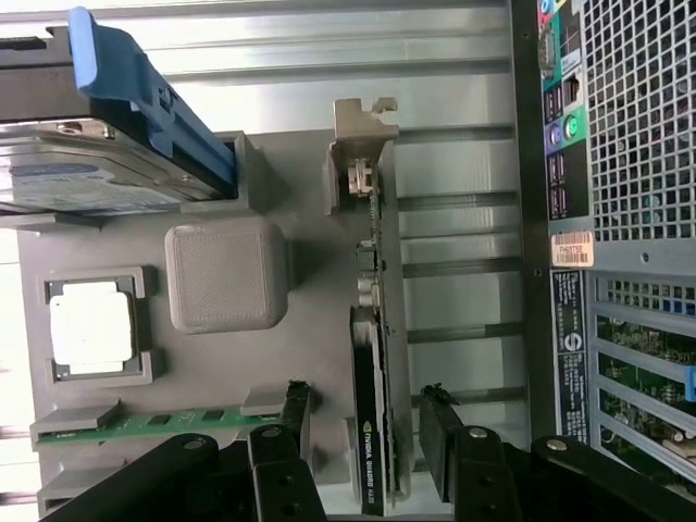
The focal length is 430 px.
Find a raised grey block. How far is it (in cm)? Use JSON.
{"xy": [226, 275], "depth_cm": 10.7}
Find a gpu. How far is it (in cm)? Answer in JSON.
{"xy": [377, 315], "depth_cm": 17.6}
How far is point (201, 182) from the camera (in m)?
0.170
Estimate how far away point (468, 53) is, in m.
0.253
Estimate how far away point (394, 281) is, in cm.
25.3
